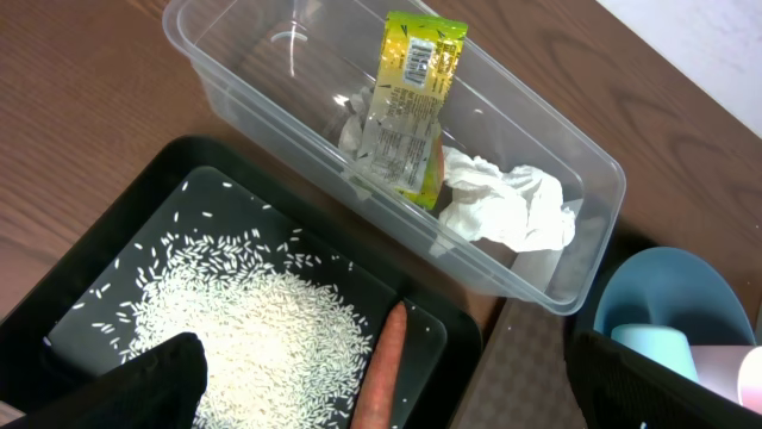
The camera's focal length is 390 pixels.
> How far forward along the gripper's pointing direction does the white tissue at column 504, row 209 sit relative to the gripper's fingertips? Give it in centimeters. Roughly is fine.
21 cm
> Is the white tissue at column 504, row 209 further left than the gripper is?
no
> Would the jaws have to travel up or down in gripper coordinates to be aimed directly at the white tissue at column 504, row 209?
down
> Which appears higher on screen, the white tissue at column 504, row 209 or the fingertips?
the white tissue at column 504, row 209
